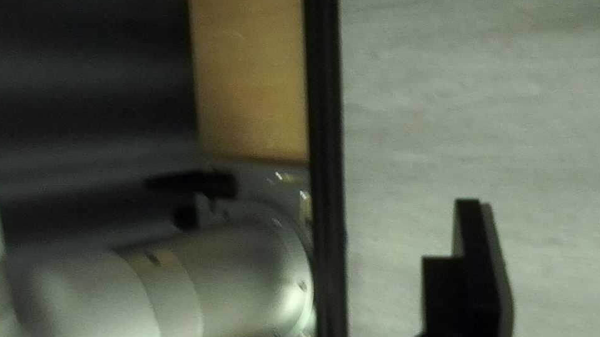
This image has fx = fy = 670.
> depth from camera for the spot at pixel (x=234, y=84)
Somewhere near 23.3 inches.
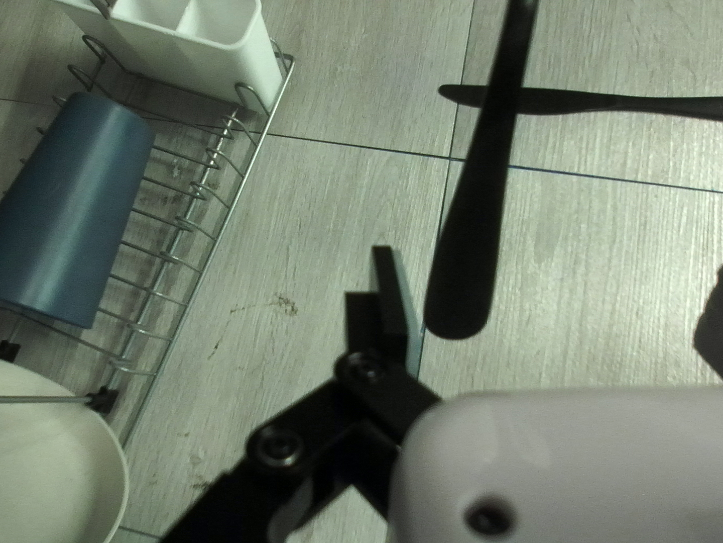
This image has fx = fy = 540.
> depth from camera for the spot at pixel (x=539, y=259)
Somewhere near 15.6 inches.
